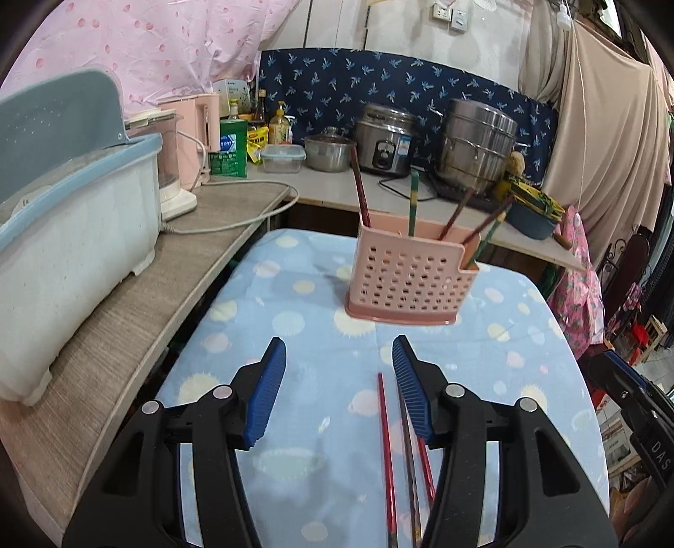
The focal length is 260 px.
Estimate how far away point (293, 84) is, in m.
0.945
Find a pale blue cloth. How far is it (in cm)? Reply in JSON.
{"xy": [312, 476], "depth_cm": 19.9}
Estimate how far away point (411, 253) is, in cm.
31.5
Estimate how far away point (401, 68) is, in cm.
82.5
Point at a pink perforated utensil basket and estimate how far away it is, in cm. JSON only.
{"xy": [415, 280], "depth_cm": 33.8}
